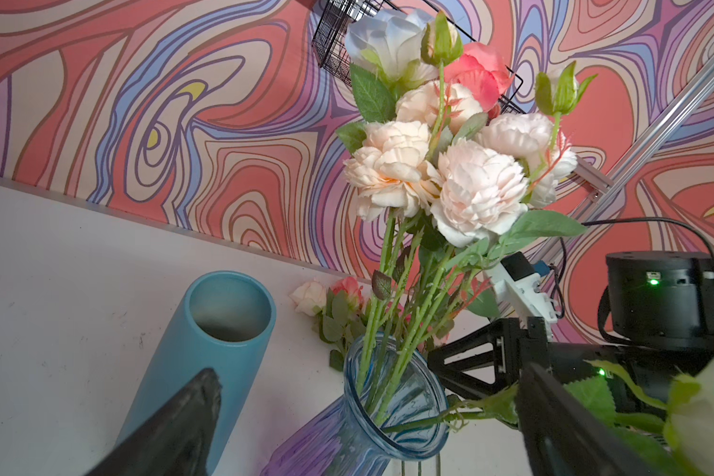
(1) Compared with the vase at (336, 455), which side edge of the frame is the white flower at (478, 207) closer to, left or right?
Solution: right
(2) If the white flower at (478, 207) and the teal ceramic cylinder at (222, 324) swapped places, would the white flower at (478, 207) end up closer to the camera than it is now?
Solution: no
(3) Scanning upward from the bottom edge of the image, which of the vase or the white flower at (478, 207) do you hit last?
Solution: the white flower
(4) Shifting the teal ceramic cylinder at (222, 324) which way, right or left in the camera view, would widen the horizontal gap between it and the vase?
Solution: left
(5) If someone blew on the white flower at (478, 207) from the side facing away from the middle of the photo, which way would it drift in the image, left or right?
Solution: left
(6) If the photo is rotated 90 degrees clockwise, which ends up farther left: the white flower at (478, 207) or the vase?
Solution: the vase
